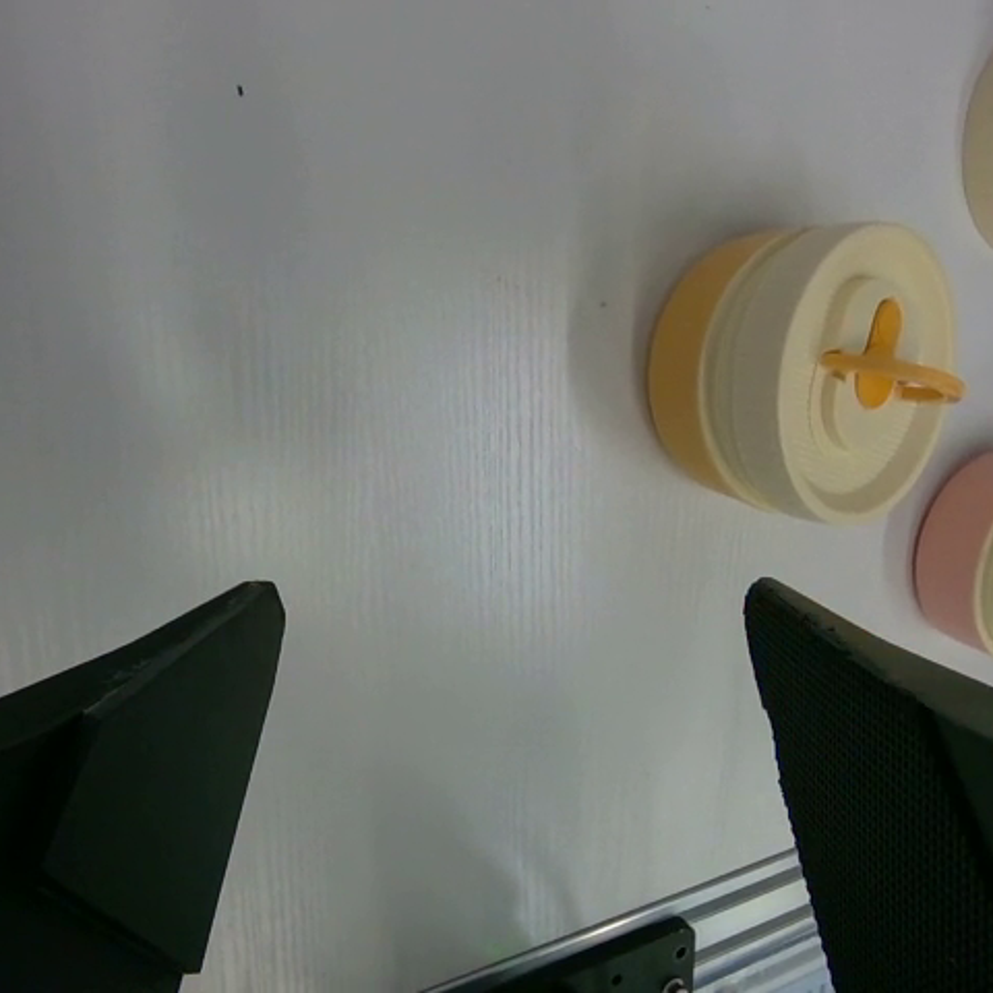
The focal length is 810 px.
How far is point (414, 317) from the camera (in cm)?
29.1
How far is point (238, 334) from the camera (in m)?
0.266
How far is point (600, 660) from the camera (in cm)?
36.4
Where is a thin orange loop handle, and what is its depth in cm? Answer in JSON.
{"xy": [919, 383], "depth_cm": 28.7}
